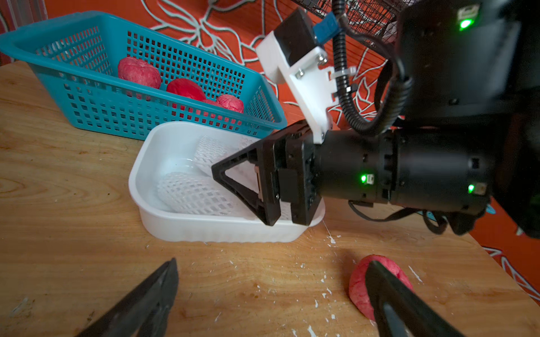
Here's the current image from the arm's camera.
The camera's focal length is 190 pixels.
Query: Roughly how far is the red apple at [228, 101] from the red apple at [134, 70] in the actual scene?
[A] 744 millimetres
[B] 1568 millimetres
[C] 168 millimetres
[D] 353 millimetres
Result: C
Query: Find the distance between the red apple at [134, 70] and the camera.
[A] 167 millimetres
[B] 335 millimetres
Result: B
